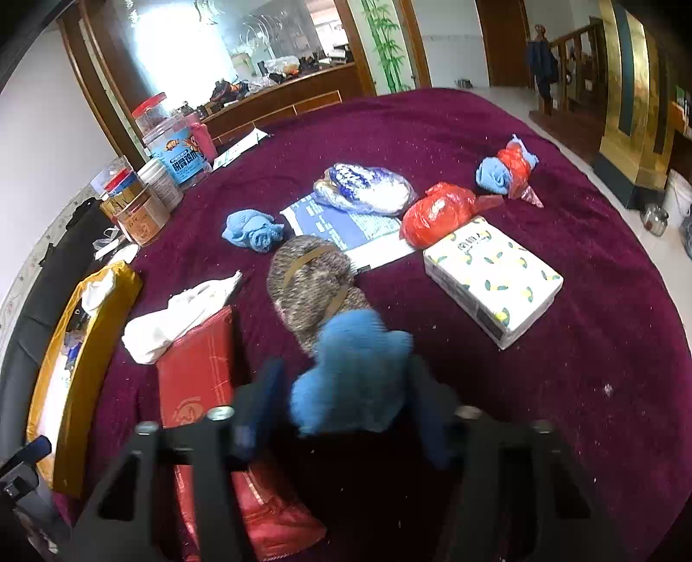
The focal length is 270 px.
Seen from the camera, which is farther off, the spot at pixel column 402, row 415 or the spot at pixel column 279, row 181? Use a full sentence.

Looking at the spot at pixel column 402, row 415 and the spot at pixel column 279, row 181, the one further back is the spot at pixel column 279, row 181.

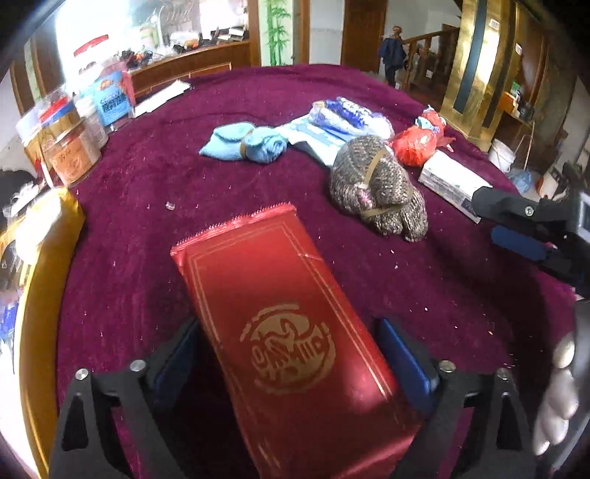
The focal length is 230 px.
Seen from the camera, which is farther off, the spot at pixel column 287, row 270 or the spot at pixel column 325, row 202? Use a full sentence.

Looking at the spot at pixel column 287, row 270 and the spot at pixel column 325, row 202, the one further back is the spot at pixel column 325, row 202.

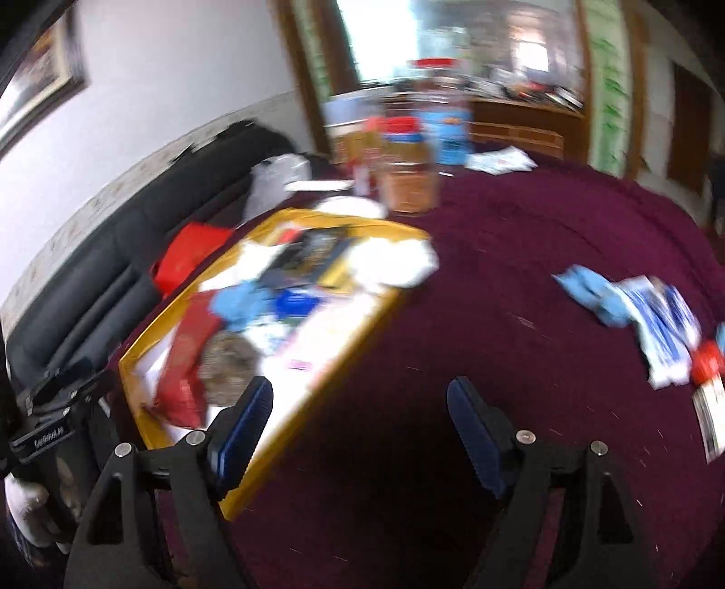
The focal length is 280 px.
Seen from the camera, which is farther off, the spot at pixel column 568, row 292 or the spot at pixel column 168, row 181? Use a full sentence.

Looking at the spot at pixel column 568, row 292 and the spot at pixel column 168, row 181, the one further back is the spot at pixel column 168, row 181.

